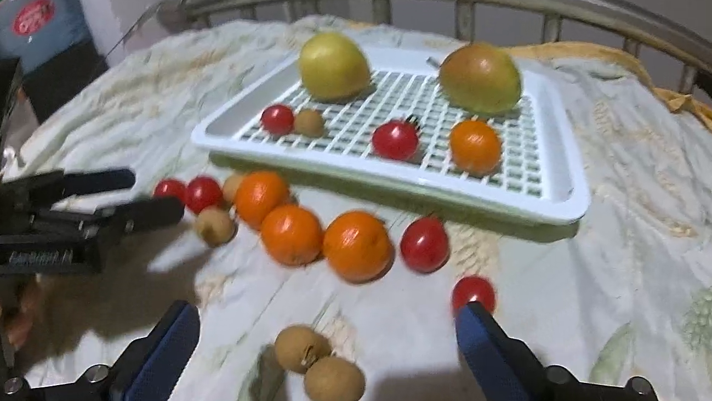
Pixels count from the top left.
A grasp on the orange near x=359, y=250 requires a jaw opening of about four centimetres.
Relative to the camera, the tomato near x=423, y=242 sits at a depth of eighteen centimetres.
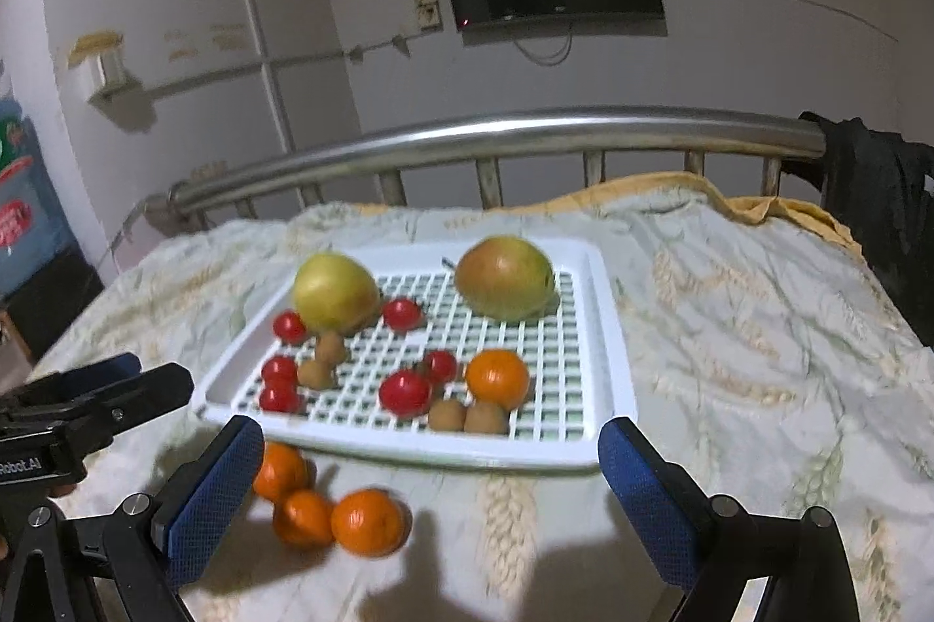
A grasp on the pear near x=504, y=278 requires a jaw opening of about eight centimetres.
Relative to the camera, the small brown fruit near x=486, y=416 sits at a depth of twenty-two centimetres.
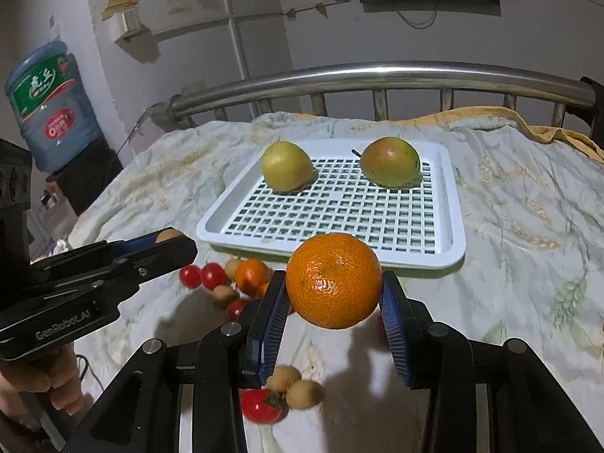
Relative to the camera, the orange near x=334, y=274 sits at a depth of ten centimetres.
